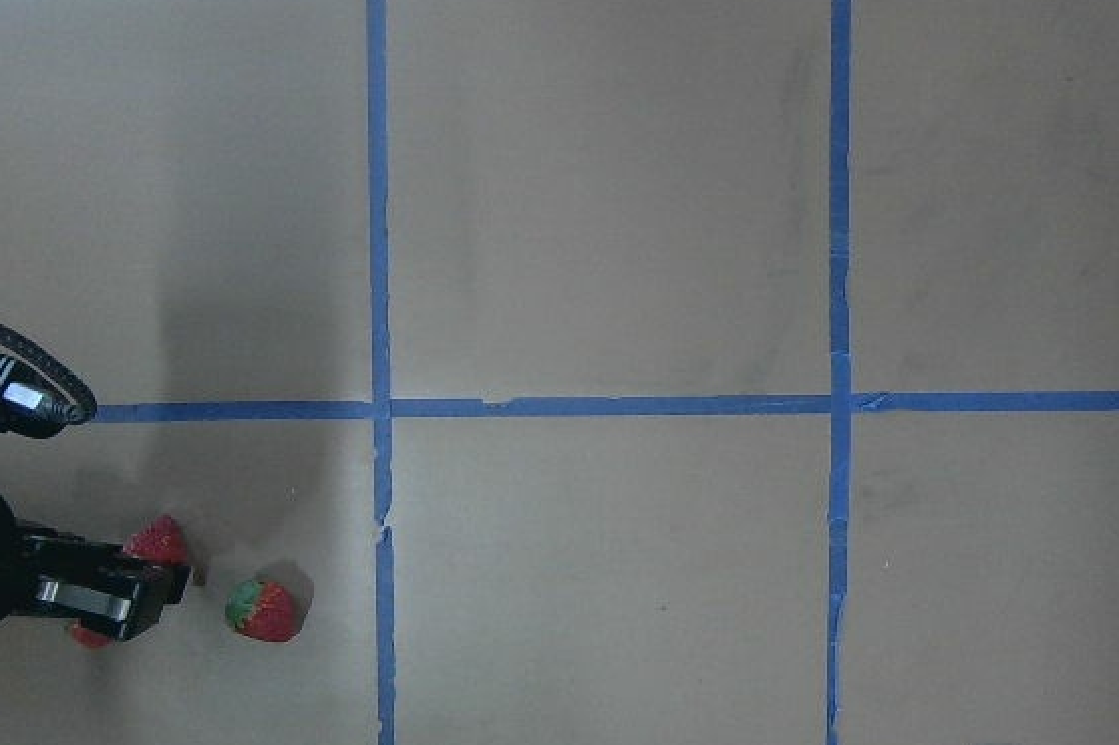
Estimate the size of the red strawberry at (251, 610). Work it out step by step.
Real size ≈ 3.5 cm
Edge pixels: (226, 610), (296, 610)
Size in the image = 296 - 226 = 70 px
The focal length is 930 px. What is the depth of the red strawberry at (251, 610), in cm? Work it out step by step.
Depth = focal length × real size / size in the image = 930 × 3.5 / 70 = 46.5 cm
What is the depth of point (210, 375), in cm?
50.3
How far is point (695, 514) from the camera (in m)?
0.493
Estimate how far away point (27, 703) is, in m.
0.519
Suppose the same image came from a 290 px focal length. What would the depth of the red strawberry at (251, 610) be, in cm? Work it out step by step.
Depth = focal length × real size / size in the image = 290 × 3.5 / 70 = 14.5 cm
